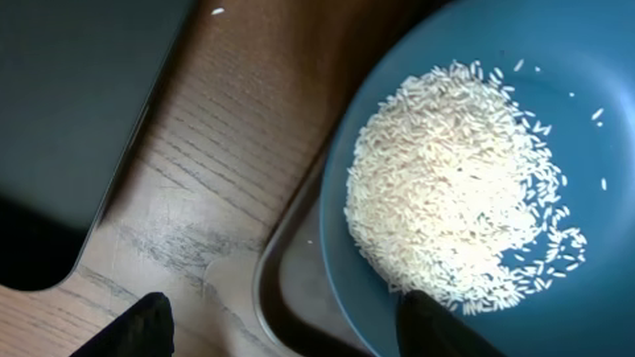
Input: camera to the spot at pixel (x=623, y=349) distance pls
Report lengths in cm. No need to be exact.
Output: I'd estimate 23 centimeters.
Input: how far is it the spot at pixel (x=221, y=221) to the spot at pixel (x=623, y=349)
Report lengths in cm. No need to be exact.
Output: My estimate is 22 centimeters.
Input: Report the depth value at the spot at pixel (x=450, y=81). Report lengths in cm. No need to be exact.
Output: It's 22 centimeters away.
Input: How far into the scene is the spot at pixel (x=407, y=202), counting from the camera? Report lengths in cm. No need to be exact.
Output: The depth is 23 centimeters.
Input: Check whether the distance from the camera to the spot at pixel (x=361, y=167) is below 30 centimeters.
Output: yep
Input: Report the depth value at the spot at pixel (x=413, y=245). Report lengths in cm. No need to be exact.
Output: 24 centimeters, roughly.
